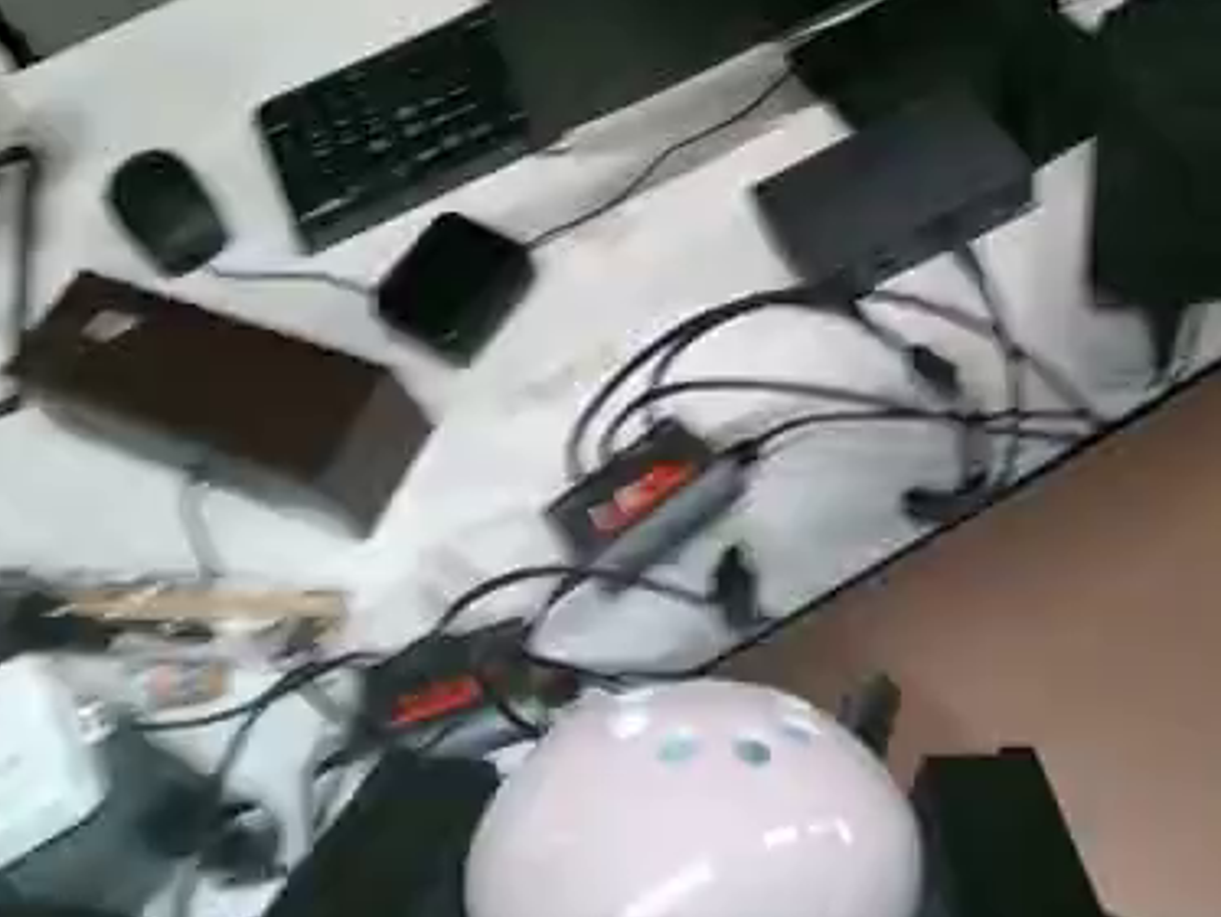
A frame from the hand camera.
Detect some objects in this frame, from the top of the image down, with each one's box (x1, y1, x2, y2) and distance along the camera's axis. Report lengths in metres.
black keyboard: [258, 10, 529, 251], 0.832 m
black computer mouse: [108, 150, 229, 277], 0.814 m
black square device: [375, 212, 535, 365], 0.759 m
brown box: [13, 274, 431, 532], 0.671 m

